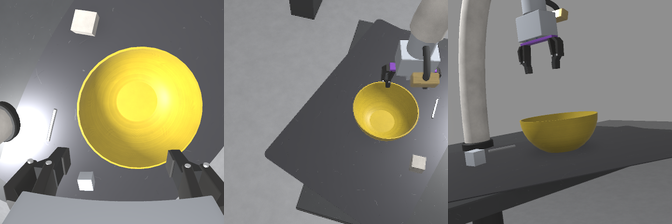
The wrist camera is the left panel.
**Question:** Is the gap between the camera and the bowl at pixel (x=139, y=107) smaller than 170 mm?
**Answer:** no

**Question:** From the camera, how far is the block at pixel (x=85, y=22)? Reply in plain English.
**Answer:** The block at pixel (x=85, y=22) is at a depth of 25.6 cm.

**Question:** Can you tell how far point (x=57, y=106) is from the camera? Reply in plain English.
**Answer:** Point (x=57, y=106) is at a depth of 33.5 cm.

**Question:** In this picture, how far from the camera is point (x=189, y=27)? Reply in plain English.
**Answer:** The camera sees point (x=189, y=27) at a depth of 28.2 cm.

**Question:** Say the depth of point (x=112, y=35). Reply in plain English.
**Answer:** Along the camera's viewing axis, point (x=112, y=35) is 29.4 cm out.

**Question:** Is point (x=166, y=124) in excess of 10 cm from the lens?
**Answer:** yes

